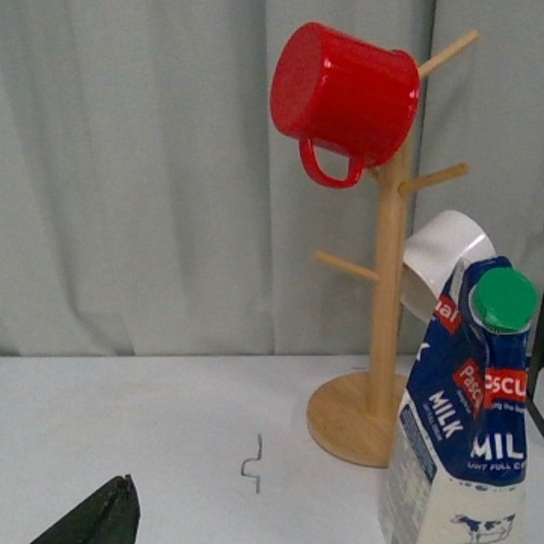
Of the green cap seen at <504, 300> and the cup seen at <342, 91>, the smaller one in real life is the green cap.
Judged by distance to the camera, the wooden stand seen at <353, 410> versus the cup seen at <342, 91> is farther.
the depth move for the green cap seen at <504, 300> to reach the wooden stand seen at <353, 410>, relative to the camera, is farther
